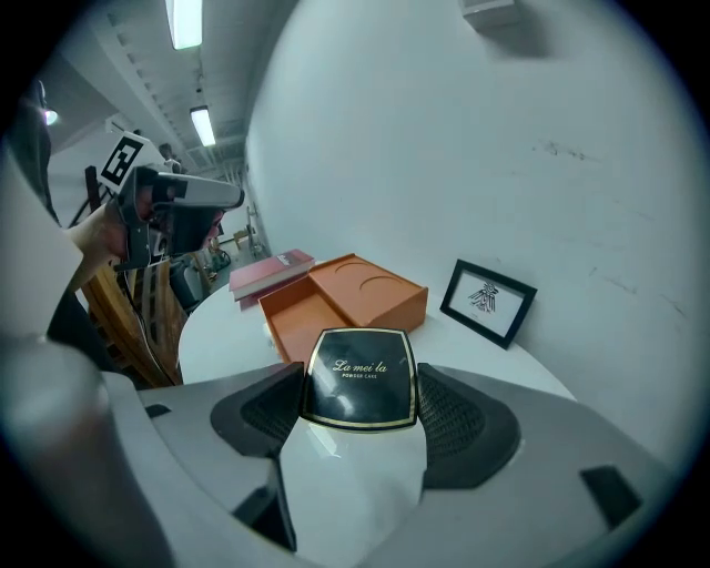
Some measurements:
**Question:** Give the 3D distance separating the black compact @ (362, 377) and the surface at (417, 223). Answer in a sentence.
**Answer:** They're about 0.359 meters apart.

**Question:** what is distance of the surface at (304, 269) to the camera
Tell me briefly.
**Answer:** Estimated at 0.490 meters.

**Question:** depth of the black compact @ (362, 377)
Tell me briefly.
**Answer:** 0.084 meters or so.

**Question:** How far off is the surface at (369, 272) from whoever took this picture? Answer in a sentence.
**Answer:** That's 0.372 meters.

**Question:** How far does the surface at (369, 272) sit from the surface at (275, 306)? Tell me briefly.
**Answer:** Close to 0.237 meters.

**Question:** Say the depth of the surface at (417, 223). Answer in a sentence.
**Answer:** I'd say 0.357 meters.

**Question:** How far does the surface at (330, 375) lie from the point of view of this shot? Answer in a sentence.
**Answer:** It's 0.086 meters away.

